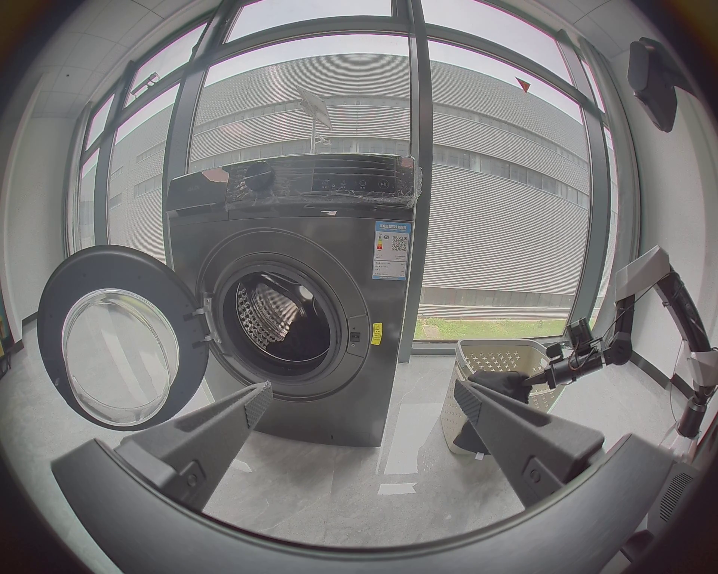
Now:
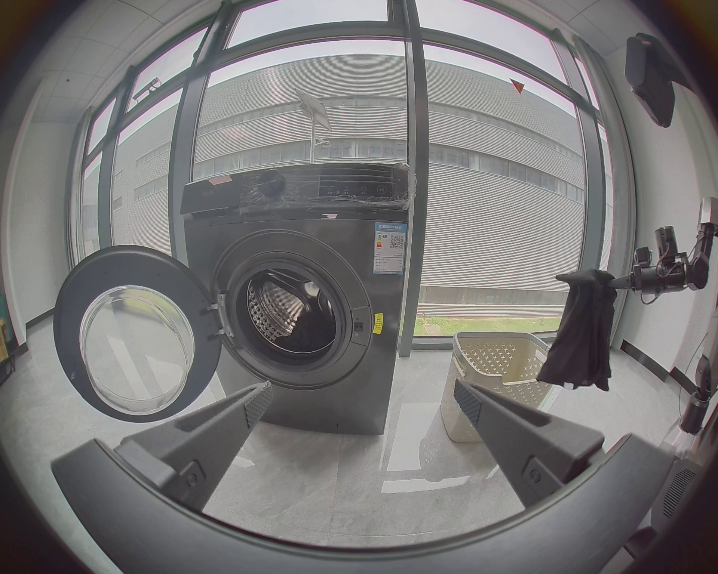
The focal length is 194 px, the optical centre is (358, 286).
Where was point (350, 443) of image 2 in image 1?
[345, 455]
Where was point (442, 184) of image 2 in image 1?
[444, 185]
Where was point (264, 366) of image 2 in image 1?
[254, 375]
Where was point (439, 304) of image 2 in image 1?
[437, 305]
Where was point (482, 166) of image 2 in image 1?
[483, 168]
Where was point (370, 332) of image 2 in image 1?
[367, 343]
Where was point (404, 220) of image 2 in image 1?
[408, 219]
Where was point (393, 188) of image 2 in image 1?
[396, 182]
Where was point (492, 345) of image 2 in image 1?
[496, 353]
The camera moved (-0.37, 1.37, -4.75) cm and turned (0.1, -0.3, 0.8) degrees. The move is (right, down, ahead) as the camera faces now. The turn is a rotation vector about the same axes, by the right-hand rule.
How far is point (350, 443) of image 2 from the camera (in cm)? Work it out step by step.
Same point in image 1: (345, 455)
Lens distortion: too large to triangulate
Depth ≈ 57.9 cm
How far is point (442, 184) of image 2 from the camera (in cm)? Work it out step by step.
Same point in image 1: (444, 185)
Lens distortion: too large to triangulate
Depth ≈ 90.5 cm
